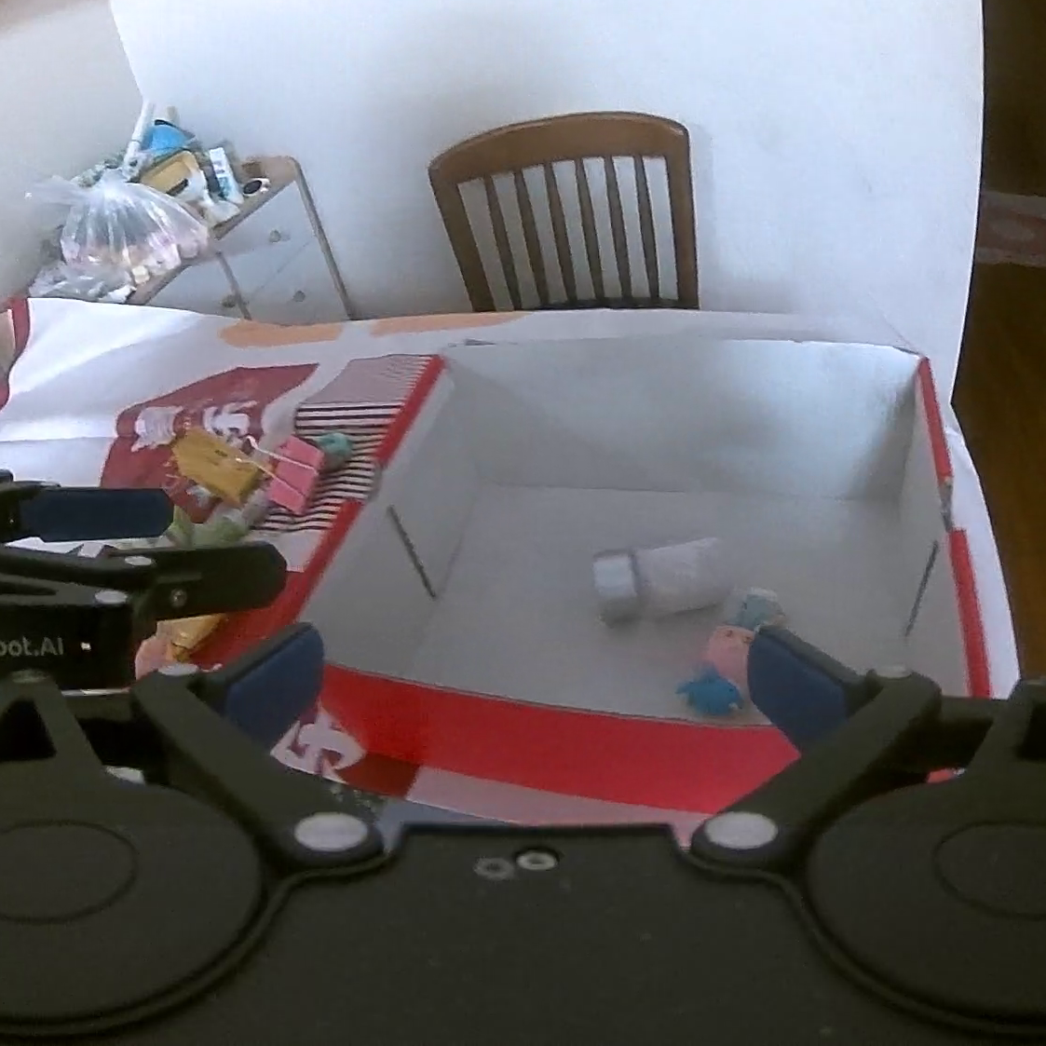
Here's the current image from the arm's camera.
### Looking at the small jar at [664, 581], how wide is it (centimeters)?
3.5 centimeters

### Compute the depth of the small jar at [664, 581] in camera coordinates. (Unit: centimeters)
33.9 centimeters

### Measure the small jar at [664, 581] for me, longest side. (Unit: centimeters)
6.7 centimeters

